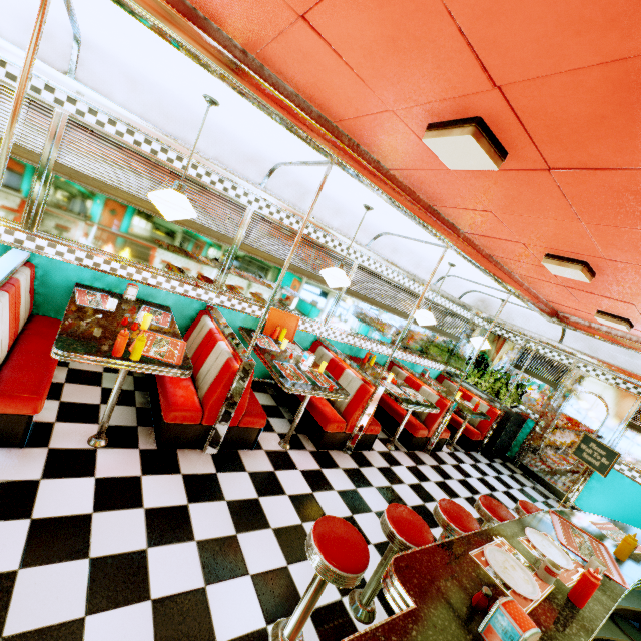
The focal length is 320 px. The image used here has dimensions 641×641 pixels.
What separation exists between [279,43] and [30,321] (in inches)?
140

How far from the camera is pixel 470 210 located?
2861 mm

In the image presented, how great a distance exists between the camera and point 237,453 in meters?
3.52

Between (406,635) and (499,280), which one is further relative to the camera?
(499,280)

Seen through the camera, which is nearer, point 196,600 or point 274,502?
point 196,600

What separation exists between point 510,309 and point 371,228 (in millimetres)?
3957

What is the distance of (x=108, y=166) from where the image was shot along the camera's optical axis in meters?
3.33

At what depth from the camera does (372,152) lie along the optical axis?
8.57ft

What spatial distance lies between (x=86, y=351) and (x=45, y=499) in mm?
1031

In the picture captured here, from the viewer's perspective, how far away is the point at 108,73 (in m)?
2.97

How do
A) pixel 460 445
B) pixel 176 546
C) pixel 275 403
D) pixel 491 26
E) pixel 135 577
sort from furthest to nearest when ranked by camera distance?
pixel 460 445 > pixel 275 403 > pixel 176 546 > pixel 135 577 > pixel 491 26

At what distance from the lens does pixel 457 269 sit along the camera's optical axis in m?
5.43

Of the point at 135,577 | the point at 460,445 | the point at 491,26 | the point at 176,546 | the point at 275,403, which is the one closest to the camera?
the point at 491,26

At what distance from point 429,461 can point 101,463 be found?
15.7ft

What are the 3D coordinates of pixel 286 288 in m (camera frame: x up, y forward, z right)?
(0.49, 5.00, -0.52)

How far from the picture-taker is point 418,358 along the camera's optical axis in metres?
7.33

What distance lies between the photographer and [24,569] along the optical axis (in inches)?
71.2

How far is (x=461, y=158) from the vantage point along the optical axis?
1.87 metres

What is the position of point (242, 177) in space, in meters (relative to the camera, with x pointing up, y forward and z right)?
(1.75, 3.93, -0.95)

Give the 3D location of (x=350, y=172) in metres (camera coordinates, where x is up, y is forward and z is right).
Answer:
(1.23, 2.66, 0.25)

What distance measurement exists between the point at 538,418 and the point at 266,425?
20.3 ft

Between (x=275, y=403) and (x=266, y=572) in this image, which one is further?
(x=275, y=403)

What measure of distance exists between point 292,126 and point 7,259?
2827 millimetres
